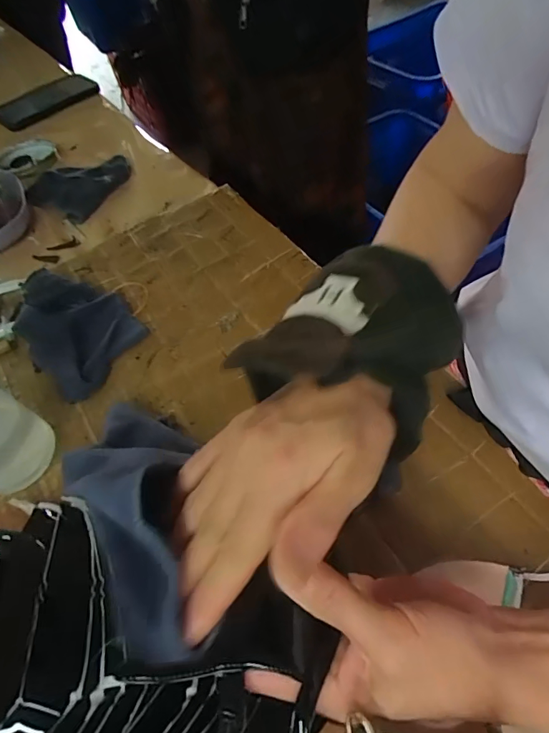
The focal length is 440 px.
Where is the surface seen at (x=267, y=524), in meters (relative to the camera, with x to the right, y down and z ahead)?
(-0.003, 0.070, 0.195)

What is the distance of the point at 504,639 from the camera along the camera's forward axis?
199 millimetres

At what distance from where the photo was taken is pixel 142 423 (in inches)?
13.60

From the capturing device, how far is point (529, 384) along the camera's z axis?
255 millimetres

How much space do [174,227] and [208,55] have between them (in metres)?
0.490

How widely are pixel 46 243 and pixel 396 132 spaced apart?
1.343 m

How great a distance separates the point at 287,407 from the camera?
21.9 centimetres

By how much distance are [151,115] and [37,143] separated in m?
1.589

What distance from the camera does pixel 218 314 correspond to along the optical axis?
0.430 m

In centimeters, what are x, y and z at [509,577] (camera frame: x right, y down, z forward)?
(14.8, 13.3, 27.6)

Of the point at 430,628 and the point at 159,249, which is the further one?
the point at 159,249

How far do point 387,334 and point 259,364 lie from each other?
6.8cm

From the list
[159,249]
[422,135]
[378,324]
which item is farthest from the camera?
[422,135]

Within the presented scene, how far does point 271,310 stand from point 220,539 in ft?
0.873

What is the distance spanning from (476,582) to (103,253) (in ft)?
1.518

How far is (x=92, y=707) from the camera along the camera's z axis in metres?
0.203

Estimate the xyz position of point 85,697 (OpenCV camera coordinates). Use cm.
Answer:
(-8.9, 15.6, 20.6)

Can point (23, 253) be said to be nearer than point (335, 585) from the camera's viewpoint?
No

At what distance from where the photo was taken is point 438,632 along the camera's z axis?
185 millimetres

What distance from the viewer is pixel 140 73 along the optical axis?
181.4 centimetres

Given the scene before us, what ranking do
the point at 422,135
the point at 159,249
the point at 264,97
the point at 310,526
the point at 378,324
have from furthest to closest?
the point at 422,135 > the point at 264,97 > the point at 159,249 > the point at 378,324 > the point at 310,526

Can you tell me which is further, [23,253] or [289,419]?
[23,253]

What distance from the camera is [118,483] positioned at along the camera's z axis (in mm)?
232
